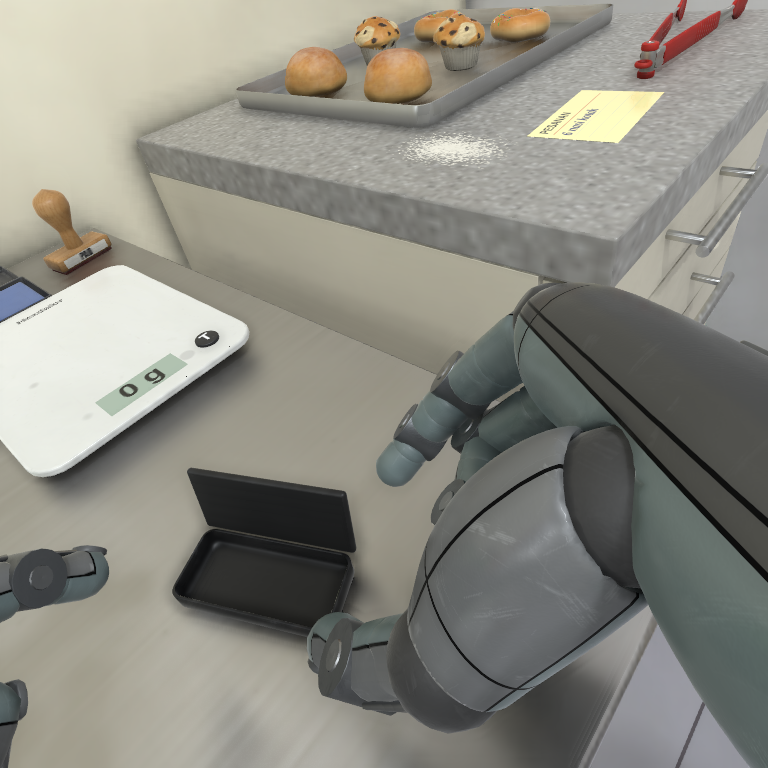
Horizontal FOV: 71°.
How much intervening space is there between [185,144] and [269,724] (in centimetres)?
57.6

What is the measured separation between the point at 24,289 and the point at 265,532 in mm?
409

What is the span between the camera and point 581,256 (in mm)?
339

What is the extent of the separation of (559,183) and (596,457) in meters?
0.348

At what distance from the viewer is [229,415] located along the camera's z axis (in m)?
0.356

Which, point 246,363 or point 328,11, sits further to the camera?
point 328,11

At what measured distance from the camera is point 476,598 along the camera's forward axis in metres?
0.091

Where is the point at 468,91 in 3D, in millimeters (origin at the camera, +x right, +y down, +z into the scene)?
(84, -291, 531)

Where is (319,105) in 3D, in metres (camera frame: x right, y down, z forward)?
(-0.069, -0.300, 0.574)

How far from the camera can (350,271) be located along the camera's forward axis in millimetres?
510

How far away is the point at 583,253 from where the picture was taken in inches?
13.26

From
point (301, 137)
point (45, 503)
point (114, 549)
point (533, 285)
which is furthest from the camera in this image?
point (301, 137)

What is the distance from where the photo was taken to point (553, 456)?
8.8 centimetres

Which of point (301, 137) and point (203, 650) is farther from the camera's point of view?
point (301, 137)

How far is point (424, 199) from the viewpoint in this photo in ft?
1.303

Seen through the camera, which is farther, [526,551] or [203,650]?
[203,650]

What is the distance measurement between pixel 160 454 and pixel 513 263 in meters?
0.270

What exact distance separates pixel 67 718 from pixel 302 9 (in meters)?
0.847

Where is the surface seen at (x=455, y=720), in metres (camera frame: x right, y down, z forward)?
(0.014, 0.066, 0.105)

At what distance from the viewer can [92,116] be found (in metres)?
0.600

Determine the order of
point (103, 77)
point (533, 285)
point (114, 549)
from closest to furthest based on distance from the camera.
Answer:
1. point (114, 549)
2. point (533, 285)
3. point (103, 77)

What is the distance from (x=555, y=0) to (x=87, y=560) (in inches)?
42.39

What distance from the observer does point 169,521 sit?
299mm
